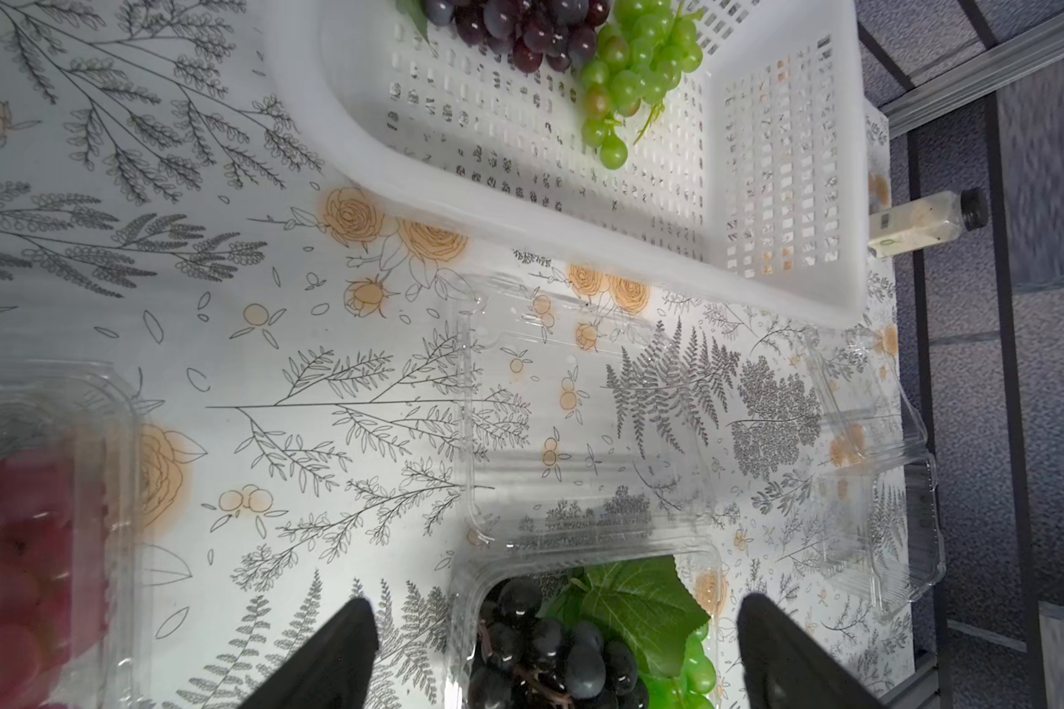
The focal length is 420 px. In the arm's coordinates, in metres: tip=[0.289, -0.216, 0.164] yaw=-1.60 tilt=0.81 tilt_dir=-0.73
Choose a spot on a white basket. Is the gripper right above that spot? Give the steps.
White basket: pixel (731, 213)
Where the gripper would land: (390, 511)
Gap right in the image ≈ 0.259 m
Gap up in the image ≈ 0.207 m
Image right, in the arm's axes = (cos(yaw), sin(yaw)) = (cos(-1.60), sin(-1.60)) = (-0.029, -1.000)
Image up, in the arm's axes = (-sin(yaw), cos(yaw)) = (1.000, -0.029)
Move = gap right × image right + gap up × image up = 0.259 × (-0.029, -1.000) + 0.207 × (1.000, -0.029) = (0.199, -0.265) m
New position = tip + move = (0.289, -0.216) + (0.199, -0.265) = (0.488, -0.481) m
Distance to move = √(0.199² + (-0.265)²) = 0.331 m
Lined up (within 0.02 m)? 0.331 ≥ 0.02, so no
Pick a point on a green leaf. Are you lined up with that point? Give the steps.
Green leaf: pixel (639, 602)
Where the gripper would land: (390, 511)
Gap right in the image ≈ 0.123 m
Gap up in the image ≈ -0.051 m
Image right, in the arm's axes = (cos(yaw), sin(yaw)) = (cos(-1.60), sin(-1.60)) = (-0.029, -1.000)
Image up, in the arm's axes = (-sin(yaw), cos(yaw)) = (1.000, -0.029)
Move = gap right × image right + gap up × image up = 0.123 × (-0.029, -1.000) + (-0.051) × (1.000, -0.029) = (-0.055, -0.122) m
New position = tip + move = (0.289, -0.216) + (-0.055, -0.122) = (0.234, -0.338) m
Distance to move = √((-0.055)² + (-0.122)²) = 0.134 m
Lined up (within 0.02 m)? 0.134 ≥ 0.02, so no
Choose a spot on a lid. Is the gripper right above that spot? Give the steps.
Lid: pixel (580, 466)
Where the gripper would land: (390, 511)
Gap right in the image ≈ 0.120 m
Gap up in the image ≈ 0.015 m
Image right, in the arm's axes = (cos(yaw), sin(yaw)) = (cos(-1.60), sin(-1.60)) = (-0.029, -1.000)
Image up, in the arm's axes = (-sin(yaw), cos(yaw)) = (1.000, -0.029)
Move = gap right × image right + gap up × image up = 0.120 × (-0.029, -1.000) + 0.015 × (1.000, -0.029) = (0.012, -0.120) m
New position = tip + move = (0.289, -0.216) + (0.012, -0.120) = (0.301, -0.336) m
Distance to move = √(0.012² + (-0.120)²) = 0.121 m
Lined up (within 0.02 m)? 0.121 ≥ 0.02, so no
